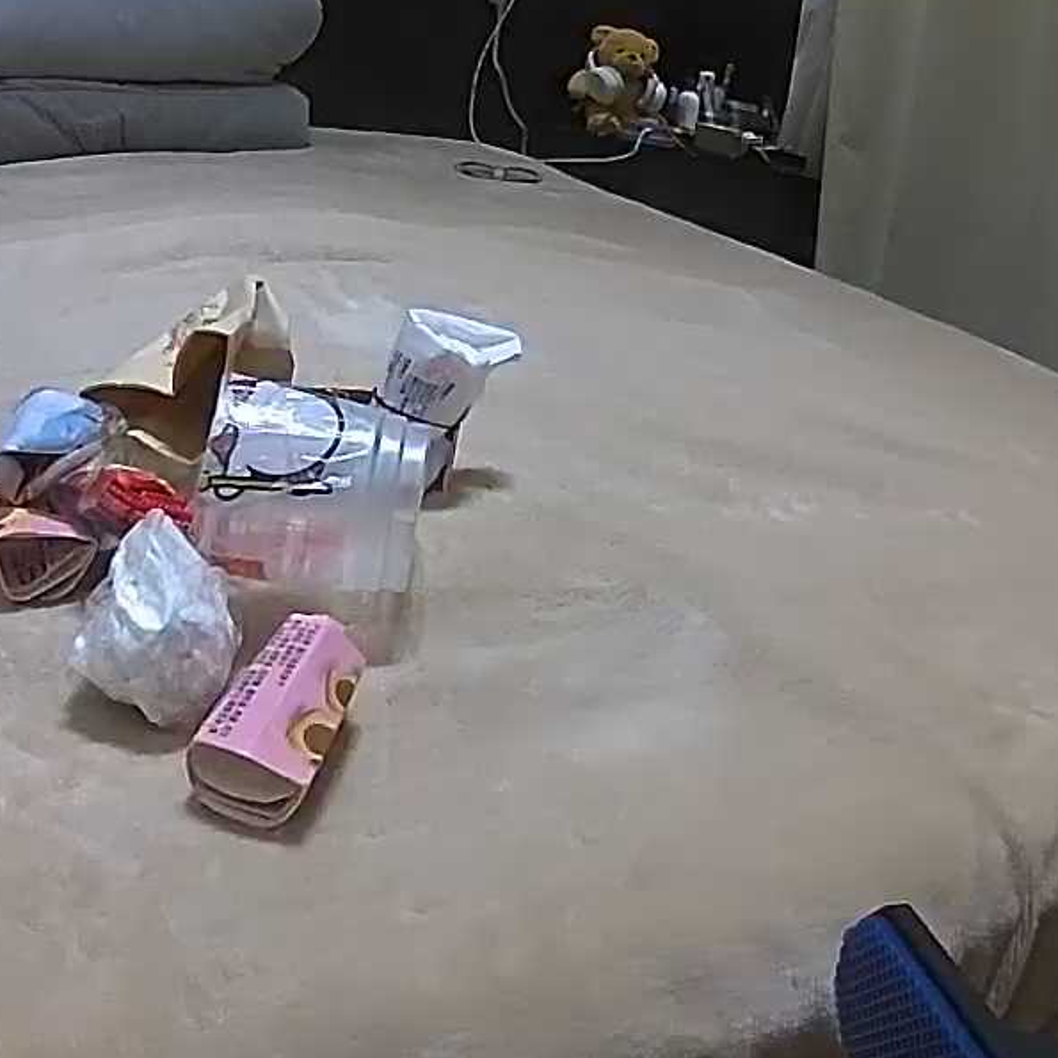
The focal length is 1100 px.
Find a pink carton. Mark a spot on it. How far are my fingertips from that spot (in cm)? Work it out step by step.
Where the fingertips would meet: pixel (404, 913), depth ≈ 13.1 cm
Pink carton: pixel (267, 735), depth ≈ 29.5 cm
Forward = object depth - fingertip depth = 29.5 - 13.1 = 16.4 cm
Right of the fingertips ≈ -3.7 cm
Down from the fingertips ≈ -0.6 cm
Straight-line distance = √(forward² + right² + down²) = √(16.4² + (-3.7)² + (-0.6)²) = 16.8 cm
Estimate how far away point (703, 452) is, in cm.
55.8
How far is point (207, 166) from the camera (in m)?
1.36
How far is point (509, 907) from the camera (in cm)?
28.5
